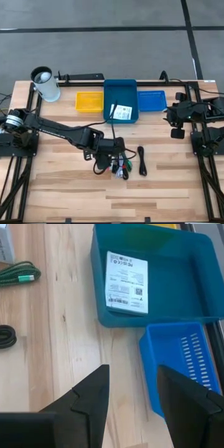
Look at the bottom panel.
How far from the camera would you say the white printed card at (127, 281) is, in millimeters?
379 millimeters, roughly.

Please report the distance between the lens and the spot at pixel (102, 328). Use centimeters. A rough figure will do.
36 centimeters from the camera.

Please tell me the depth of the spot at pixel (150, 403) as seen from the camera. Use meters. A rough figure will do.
Its depth is about 0.35 meters.

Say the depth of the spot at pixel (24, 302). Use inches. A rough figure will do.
Estimated at 13 inches.

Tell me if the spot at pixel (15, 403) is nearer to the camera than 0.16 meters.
no

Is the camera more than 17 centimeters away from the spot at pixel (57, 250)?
yes

